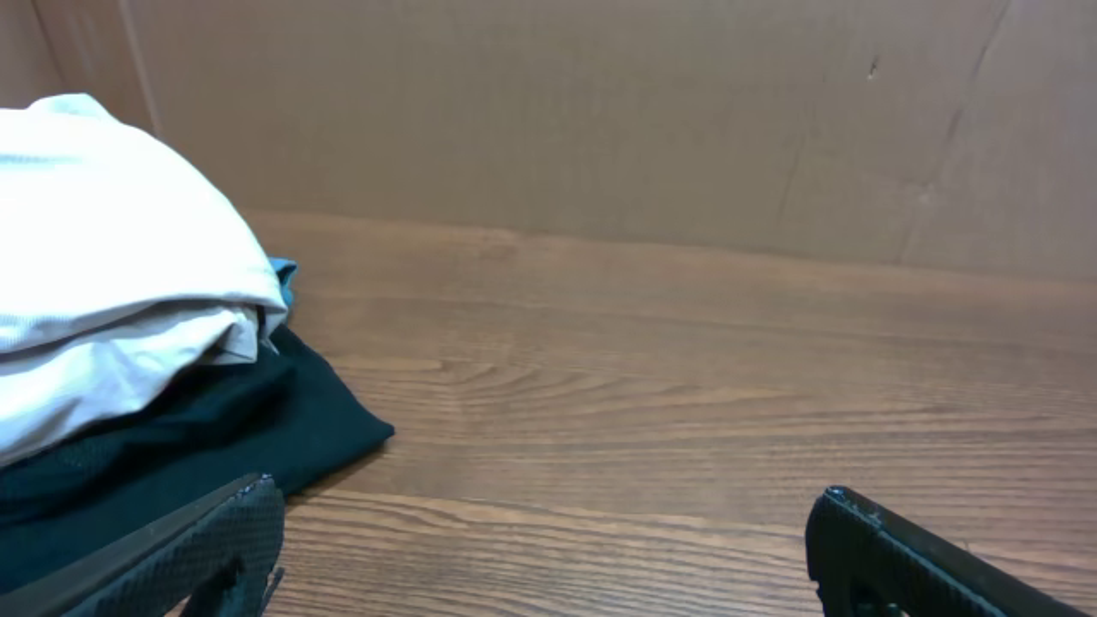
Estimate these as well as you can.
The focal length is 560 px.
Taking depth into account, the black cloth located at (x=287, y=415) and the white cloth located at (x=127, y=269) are 102 mm apart.
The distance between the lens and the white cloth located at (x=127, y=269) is 243 mm.
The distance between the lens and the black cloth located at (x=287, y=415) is 297 mm.
